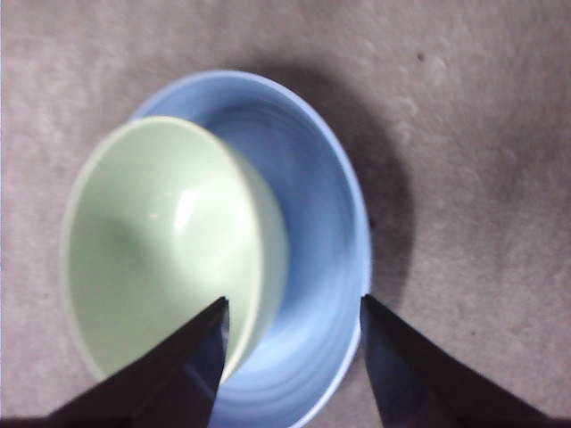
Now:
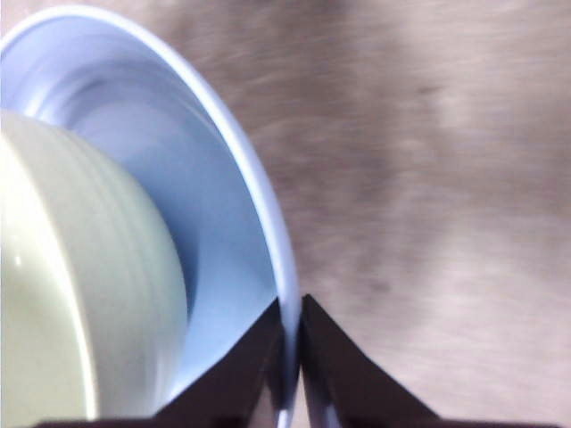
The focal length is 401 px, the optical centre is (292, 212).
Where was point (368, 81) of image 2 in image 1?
[364, 52]
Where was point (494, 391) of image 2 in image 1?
[463, 298]
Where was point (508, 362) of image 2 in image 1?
[474, 272]
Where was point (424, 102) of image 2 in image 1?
[408, 66]
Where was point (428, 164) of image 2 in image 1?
[411, 114]
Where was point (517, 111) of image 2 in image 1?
[479, 68]
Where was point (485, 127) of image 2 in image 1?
[455, 82]
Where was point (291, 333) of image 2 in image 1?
moved
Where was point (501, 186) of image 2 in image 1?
[468, 128]
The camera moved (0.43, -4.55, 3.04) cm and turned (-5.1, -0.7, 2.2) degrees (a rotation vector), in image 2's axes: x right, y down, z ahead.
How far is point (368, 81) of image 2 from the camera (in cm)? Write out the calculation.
In image 1: (364, 52)
Lens distortion: small
Without the rotation = (364, 52) rotated by (5.1, 0.7, -2.2) degrees = (365, 6)
Parallax in y = 6 − 81 = -75 px
Pixels from centre = 6 − 212 = -206 px
Depth = (focal length × move down − pixels from centre × move ahead) ÷ parallax = (401 × (-4.55) − (-206) × 3.04) ÷ (-75) = (-1824.55 − (-626.24)) ÷ (-75) = -1198.31 ÷ (-75) = 16.0 cm
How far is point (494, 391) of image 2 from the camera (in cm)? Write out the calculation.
In image 1: (463, 298)
Lens distortion: small
Without the rotation = (463, 298) rotated by (5.1, 0.7, -2.2) degrees = (469, 255)
Parallax in y = 255 − 391 = -136 px
Pixels from centre = 255 − 212 = 43 px
Depth = (focal length × move down − pixels from centre × move ahead) ÷ parallax = (401 × (-4.55) − 43 × 3.04) ÷ (-136) = (-1824.55 − 130.72) ÷ (-136) = -1955.27 ÷ (-136) = 14.4 cm
